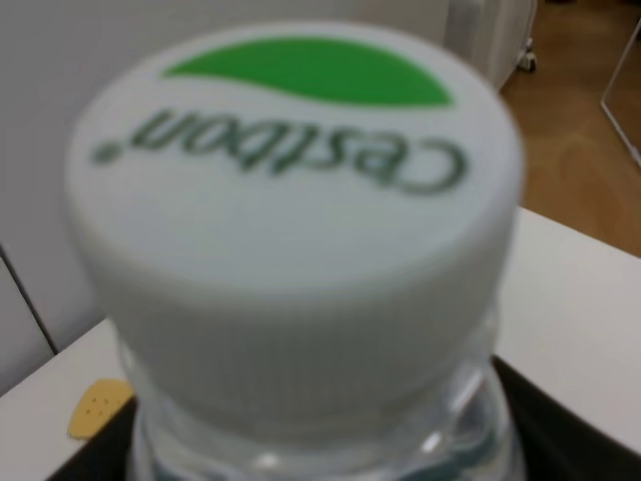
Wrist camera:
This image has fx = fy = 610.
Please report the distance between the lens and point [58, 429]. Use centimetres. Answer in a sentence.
Looking through the camera, point [58, 429] is about 38.5cm away.
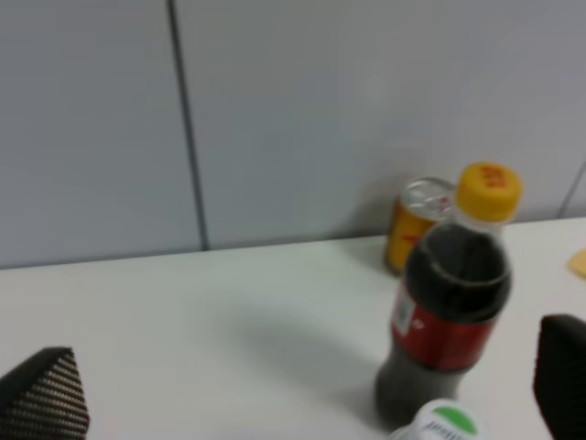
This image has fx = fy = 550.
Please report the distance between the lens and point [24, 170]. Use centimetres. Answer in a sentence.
Looking through the camera, point [24, 170] is about 42.3cm away.
